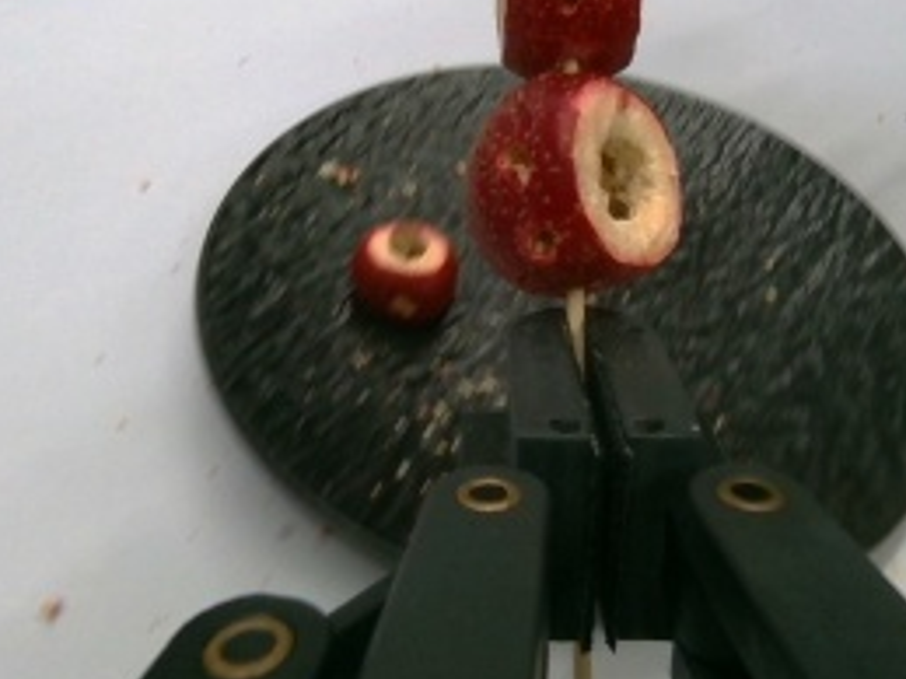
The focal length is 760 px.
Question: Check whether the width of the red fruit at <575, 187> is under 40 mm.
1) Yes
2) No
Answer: 1

